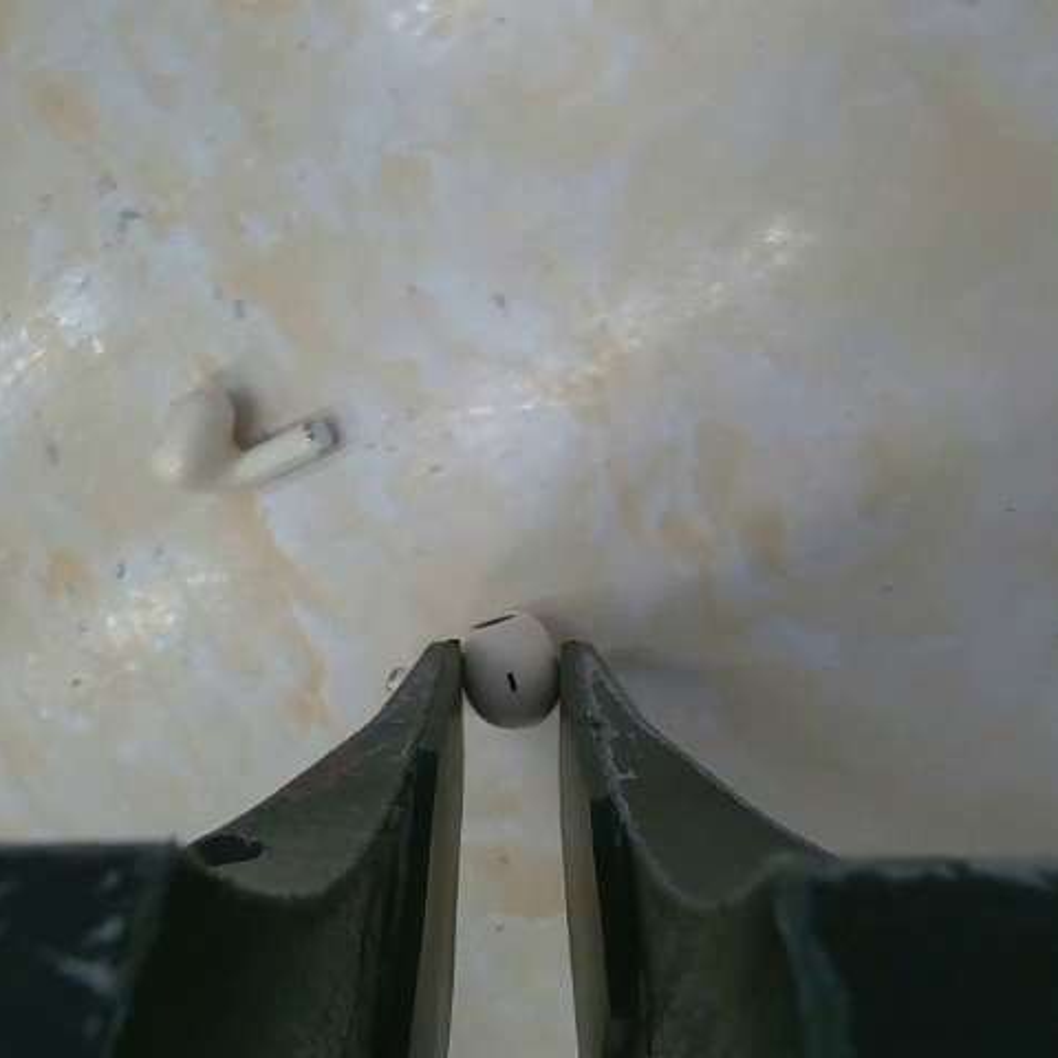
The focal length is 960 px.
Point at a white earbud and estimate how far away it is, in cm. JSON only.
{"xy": [199, 461], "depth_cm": 16.1}
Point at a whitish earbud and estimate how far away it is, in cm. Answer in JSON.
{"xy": [510, 662], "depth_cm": 14.5}
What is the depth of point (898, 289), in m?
0.12
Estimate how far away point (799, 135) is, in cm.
12.6
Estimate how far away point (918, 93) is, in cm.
11.9
